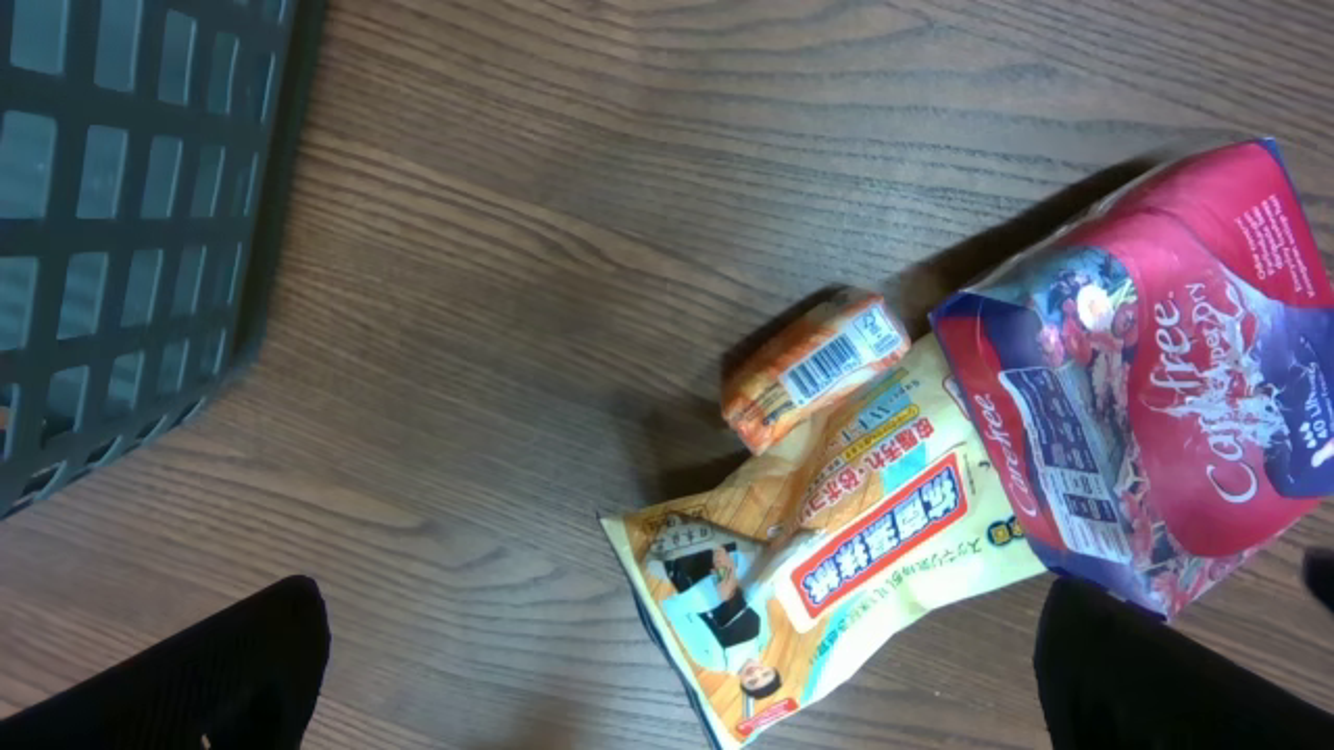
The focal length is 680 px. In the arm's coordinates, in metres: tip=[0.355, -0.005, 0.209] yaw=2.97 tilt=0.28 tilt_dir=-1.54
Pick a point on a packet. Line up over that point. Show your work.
Packet: pixel (1137, 342)
Where the gripper would land: (696, 365)
Gap right in the image: about 0.143 m
Gap up in the image: about 0.024 m
Image right, in the arm's axes = (cos(yaw), sin(yaw)) = (cos(2.97), sin(2.97)) = (-0.985, 0.171)
Image up, in the arm's axes = (-sin(yaw), cos(yaw)) = (-0.171, -0.985)
Move = gap right * image right + gap up * image up = 0.143 * (-0.985, 0.171) + 0.024 * (-0.171, -0.985) = (-0.145, 0.001) m
New position = tip + move = (0.355, -0.005) + (-0.145, 0.001) = (0.210, -0.004) m
Distance to move = sqrt((-0.145)^2 + 0.001^2) = 0.145 m
Already lined up (within 0.02 m)? 0.145 >= 0.02, so no
